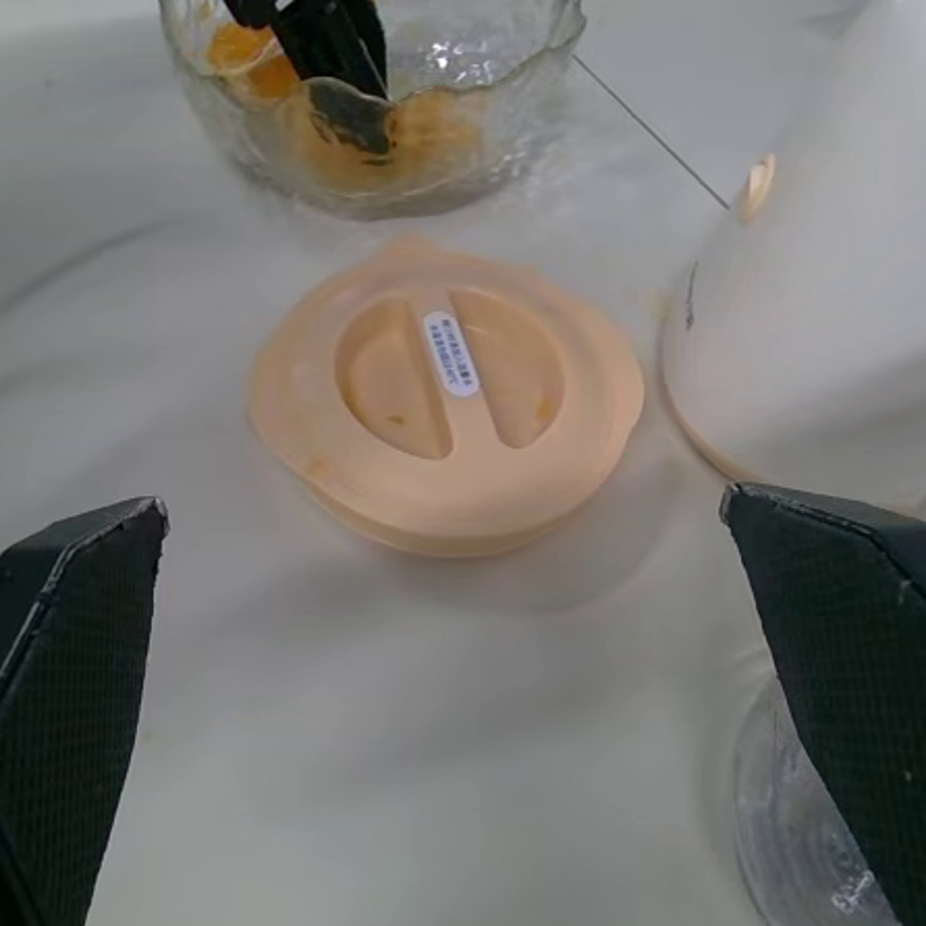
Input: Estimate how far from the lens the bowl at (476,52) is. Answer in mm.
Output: 412
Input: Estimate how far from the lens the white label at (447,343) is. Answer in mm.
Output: 290
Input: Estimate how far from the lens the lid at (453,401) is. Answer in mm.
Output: 277
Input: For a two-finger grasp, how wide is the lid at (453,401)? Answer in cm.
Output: 12.5
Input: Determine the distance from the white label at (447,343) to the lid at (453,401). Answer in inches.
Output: 1.0
